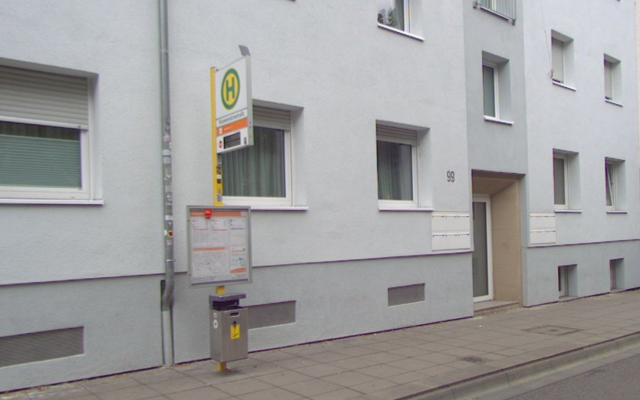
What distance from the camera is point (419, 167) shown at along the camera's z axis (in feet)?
31.8

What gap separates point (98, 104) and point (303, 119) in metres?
2.83

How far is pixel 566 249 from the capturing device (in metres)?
12.4

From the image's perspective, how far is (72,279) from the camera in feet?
18.8

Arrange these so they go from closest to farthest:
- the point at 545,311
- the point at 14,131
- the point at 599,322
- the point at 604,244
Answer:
1. the point at 14,131
2. the point at 599,322
3. the point at 545,311
4. the point at 604,244

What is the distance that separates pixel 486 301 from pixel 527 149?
3.30m

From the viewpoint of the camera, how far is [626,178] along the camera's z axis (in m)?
14.8

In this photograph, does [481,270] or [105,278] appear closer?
[105,278]

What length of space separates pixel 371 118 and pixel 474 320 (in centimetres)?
398

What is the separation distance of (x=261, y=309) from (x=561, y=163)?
953 cm

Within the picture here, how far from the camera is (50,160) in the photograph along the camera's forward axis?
19.7 ft

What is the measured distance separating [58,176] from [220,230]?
1853 mm

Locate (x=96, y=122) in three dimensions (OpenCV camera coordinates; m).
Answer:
(-2.50, -0.83, 6.15)

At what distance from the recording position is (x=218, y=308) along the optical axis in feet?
19.9

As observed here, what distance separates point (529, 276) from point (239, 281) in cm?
754

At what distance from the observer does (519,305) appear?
36.7ft

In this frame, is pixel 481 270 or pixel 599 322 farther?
pixel 481 270

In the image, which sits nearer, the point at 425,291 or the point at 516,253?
the point at 425,291

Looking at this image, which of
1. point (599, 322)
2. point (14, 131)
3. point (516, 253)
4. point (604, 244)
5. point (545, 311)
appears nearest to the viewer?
point (14, 131)

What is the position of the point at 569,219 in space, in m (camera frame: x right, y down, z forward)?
(5.94, 0.46, 12.46)

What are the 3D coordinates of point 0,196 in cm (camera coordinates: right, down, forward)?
(-329, -3, 565)

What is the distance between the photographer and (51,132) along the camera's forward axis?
6245 mm

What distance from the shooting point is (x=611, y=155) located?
14305mm
